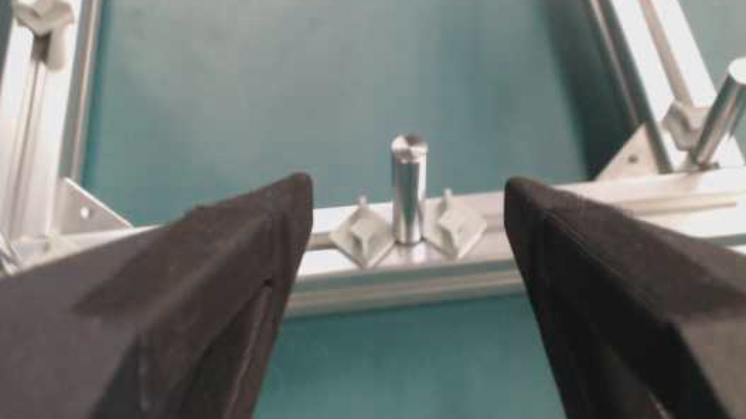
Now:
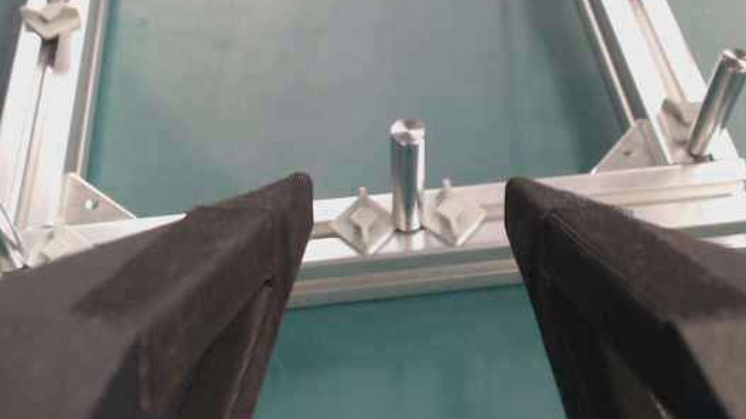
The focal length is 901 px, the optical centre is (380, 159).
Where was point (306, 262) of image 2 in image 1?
[305, 271]
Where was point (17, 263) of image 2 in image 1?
[12, 273]
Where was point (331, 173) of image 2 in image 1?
[331, 176]
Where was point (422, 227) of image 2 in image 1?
[422, 238]
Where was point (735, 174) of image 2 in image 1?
[741, 183]
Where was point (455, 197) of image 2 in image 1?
[456, 208]
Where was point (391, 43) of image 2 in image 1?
[392, 36]
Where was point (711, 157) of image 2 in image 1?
[717, 165]
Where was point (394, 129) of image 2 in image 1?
[394, 145]
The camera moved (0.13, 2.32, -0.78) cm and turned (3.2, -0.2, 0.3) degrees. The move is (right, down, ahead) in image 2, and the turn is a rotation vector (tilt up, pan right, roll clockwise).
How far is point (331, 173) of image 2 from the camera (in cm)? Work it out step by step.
Same point in image 1: (331, 176)
Lens distortion: small
With the camera's turn undone = (331, 176) rotated by (-3.2, 0.2, -0.3) degrees = (334, 227)
Disparity in y = 227 - 173 = 54 px
Pixels from centre = 227 - 159 = 68 px
Depth = (focal length * move down - pixels from centre * move ahead) / disparity = (901 * 2.32 - 68 * (-0.78)) / 54 = (2090.32 - (-53.04)) / 54 = 2143.36 / 54 = 39.7 cm
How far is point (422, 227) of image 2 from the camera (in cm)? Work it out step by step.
Same point in image 1: (422, 238)
Lens distortion: small
With the camera's turn undone = (422, 238) rotated by (-3.2, 0.2, -0.3) degrees = (426, 289)
Disparity in y = 289 - 227 = 62 px
Pixels from centre = 289 - 159 = 130 px
Depth = (focal length * move down - pixels from centre * move ahead) / disparity = (901 * 2.32 - 130 * (-0.78)) / 62 = (2090.32 - (-101.4)) / 62 = 2191.72 / 62 = 35.4 cm
